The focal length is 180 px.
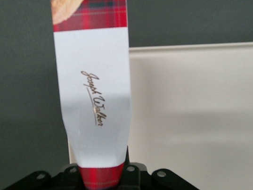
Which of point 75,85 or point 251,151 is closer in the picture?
point 75,85

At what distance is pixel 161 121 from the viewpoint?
30.2 centimetres

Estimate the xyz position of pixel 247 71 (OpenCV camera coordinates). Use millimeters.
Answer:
(192, -37, 296)

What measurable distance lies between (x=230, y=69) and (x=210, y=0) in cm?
11.1

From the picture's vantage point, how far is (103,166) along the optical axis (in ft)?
0.342

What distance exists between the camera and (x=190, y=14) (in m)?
0.282

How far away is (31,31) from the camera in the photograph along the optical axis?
0.276 meters

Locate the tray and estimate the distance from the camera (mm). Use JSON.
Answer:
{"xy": [202, 119], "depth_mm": 304}

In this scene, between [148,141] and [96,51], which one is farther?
[148,141]

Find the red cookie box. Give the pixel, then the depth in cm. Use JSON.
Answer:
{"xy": [92, 91], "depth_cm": 9.7}

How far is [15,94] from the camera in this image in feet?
0.951

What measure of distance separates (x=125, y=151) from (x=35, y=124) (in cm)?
24.1

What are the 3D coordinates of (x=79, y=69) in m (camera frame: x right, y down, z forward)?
(-0.025, -0.013, 0.094)

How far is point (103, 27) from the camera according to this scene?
9.1 cm

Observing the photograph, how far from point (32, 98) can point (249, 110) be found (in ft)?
1.162

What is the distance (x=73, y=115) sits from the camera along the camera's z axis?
0.099 meters

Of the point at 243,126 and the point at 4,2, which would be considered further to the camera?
the point at 243,126

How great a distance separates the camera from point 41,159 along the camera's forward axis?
307mm

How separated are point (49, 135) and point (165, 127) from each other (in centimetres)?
19.6
